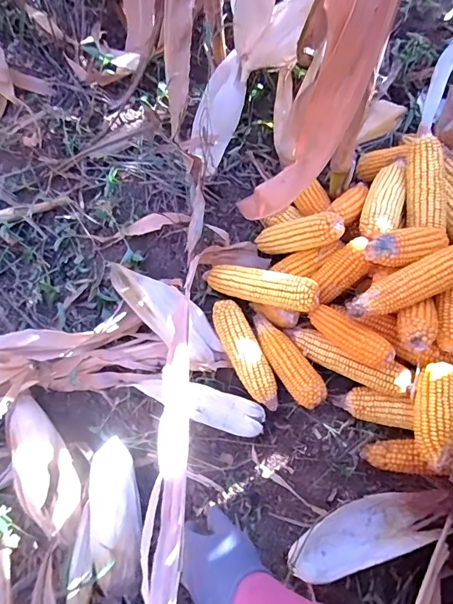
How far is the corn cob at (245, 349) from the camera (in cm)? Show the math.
Opposite edges: (219, 300), (274, 411)
Actual size ~ 18.4 cm
Apparent size = sqrt((274 - 219)**2 + (411 - 300)**2) = 124 px
Focal length ~ 420 px
Depth = focal length * actual size / apparent size = 420 * 18.4 / 124 = 62.3 cm
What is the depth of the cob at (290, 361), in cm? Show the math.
Opposite edges: (253, 318), (322, 403)
Actual size ~ 16.1 cm
Apparent size = sqrt((322 - 253)**2 + (403 - 318)**2) = 109 px
Depth = focal length * actual size / apparent size = 420 * 16.1 / 109 = 62.0 cm
